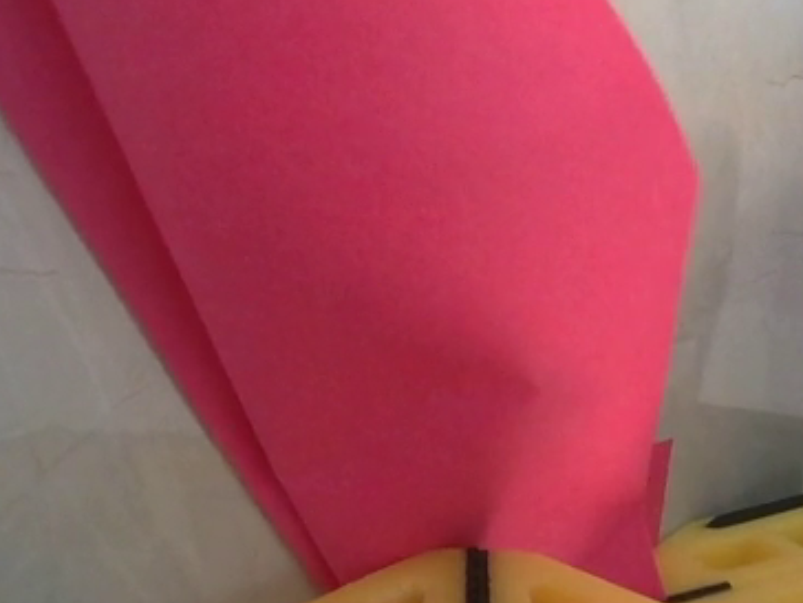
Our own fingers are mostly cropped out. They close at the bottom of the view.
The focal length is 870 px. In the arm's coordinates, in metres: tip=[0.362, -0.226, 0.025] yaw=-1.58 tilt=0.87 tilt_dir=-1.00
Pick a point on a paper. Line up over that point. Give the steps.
Paper: pixel (318, 78)
Going straight down, the gripper lands at: (433, 578)
Error right in the image ≈ -0.019 m
Error up in the image ≈ 0.053 m
Image right, in the arm's axes = (cos(yaw), sin(yaw)) = (cos(-1.58), sin(-1.58)) = (-0.009, -1.000)
Image up, in the arm's axes = (-sin(yaw), cos(yaw)) = (1.000, -0.009)
Move = error right × image right + error up × image up = -0.019 × (-0.009, -1.000) + 0.053 × (1.000, -0.009) = (0.053, 0.019) m
Goal = tip + move = (0.362, -0.226) + (0.053, 0.019) = (0.415, -0.207) m
Distance to move = √(0.053² + 0.019²) = 0.056 m
Lined up to begin with (within 0.02 m)? 0.056 ≥ 0.02, so no
